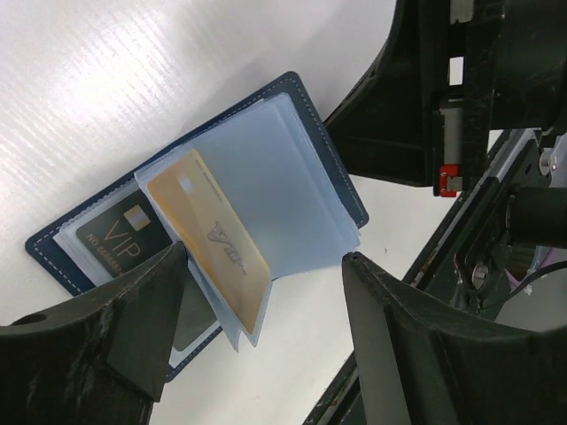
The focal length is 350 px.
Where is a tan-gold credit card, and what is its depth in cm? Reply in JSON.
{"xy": [191, 201], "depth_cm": 14.8}
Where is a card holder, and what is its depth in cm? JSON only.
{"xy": [42, 247], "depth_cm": 15.3}
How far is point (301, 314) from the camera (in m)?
0.24
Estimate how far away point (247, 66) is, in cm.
20.2
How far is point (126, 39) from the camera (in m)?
0.17
